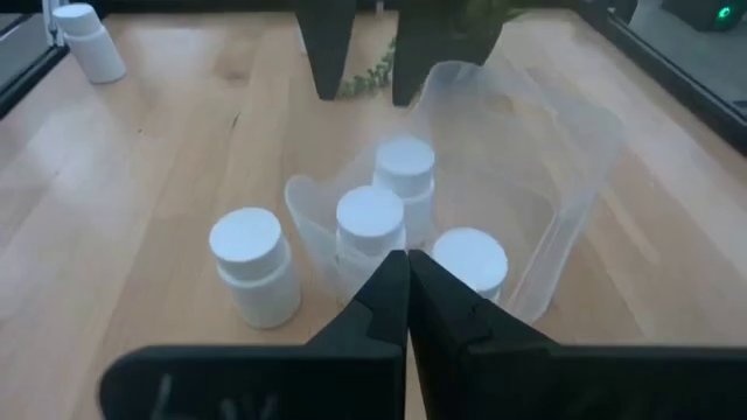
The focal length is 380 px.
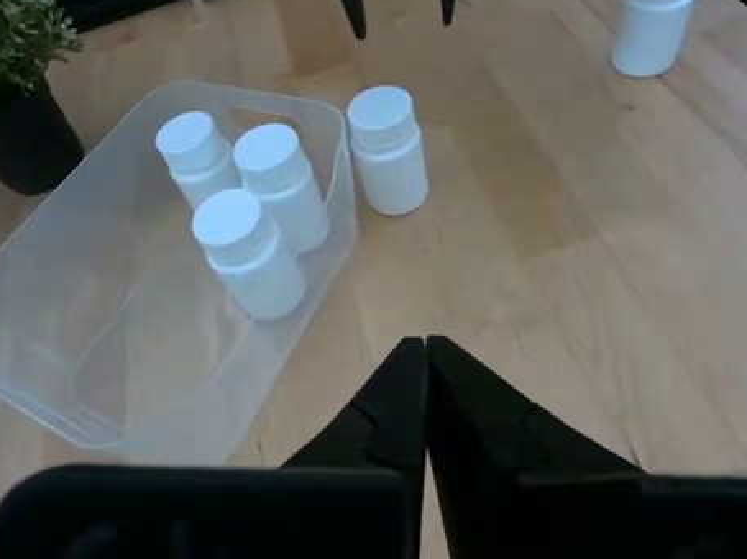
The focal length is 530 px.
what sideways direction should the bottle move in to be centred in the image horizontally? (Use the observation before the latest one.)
right
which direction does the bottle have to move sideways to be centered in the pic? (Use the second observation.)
right
